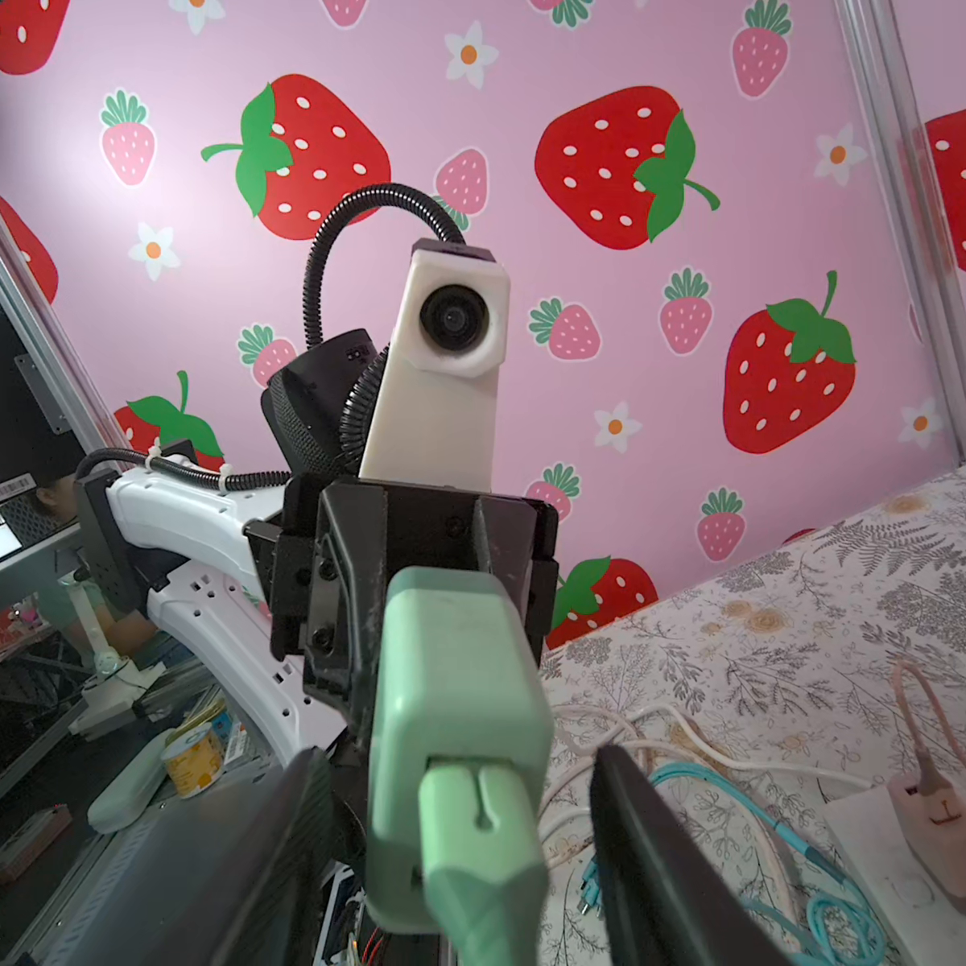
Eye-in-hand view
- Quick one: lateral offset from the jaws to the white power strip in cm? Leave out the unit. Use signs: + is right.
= +24.1
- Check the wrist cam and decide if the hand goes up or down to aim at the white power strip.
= down
